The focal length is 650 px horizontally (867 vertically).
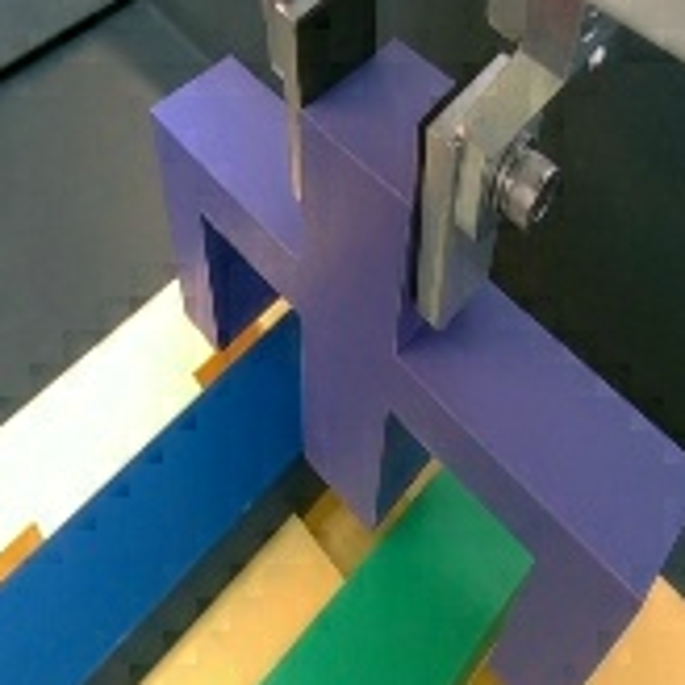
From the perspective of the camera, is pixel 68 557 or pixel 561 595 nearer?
pixel 561 595

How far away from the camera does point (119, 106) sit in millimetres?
421

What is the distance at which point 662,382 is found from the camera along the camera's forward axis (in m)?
0.279

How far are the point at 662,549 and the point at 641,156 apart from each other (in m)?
0.164

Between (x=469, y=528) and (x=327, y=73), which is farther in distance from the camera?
(x=469, y=528)

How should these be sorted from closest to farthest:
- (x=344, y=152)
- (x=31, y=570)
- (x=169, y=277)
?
(x=344, y=152) → (x=31, y=570) → (x=169, y=277)

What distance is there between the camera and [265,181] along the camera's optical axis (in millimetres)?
179

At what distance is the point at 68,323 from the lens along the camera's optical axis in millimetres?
341

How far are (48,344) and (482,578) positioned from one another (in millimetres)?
244

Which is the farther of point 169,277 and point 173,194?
point 169,277

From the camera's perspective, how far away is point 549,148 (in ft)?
0.942

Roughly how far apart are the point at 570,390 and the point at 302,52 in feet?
0.265

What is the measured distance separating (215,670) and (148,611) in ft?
0.100

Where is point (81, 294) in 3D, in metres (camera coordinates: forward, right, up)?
(0.350, -0.140, 0.019)

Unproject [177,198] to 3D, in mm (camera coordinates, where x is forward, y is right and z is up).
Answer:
(205, -51, 34)

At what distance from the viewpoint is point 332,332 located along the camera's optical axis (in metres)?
0.168

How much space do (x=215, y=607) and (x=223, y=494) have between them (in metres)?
0.032

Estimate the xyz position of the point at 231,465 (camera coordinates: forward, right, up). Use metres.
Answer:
(0.213, -0.036, -0.030)

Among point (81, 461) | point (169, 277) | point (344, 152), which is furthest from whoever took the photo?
point (169, 277)

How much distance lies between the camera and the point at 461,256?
0.132 metres

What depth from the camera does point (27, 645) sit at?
18.7cm

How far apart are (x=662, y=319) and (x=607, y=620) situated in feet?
0.546

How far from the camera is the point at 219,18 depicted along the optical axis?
0.417m
